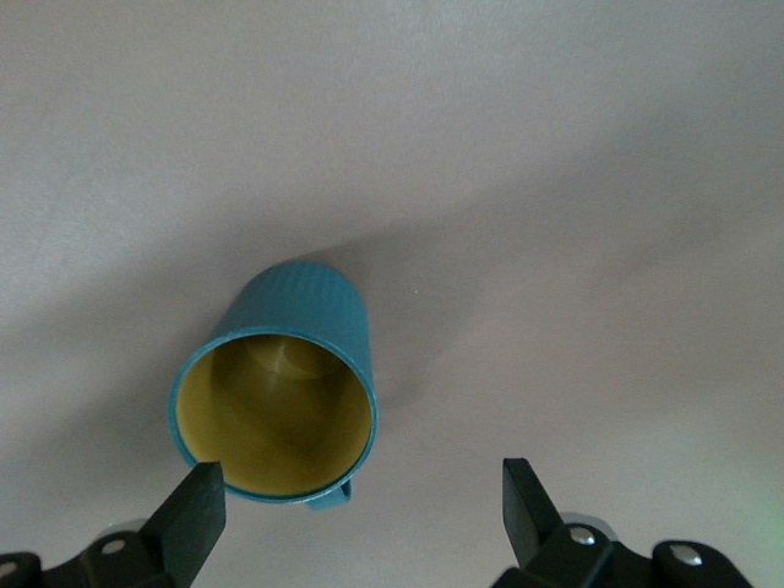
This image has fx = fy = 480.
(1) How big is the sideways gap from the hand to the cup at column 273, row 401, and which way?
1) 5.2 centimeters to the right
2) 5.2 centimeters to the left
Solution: 2
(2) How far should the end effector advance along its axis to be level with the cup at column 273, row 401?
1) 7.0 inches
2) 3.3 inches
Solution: 2
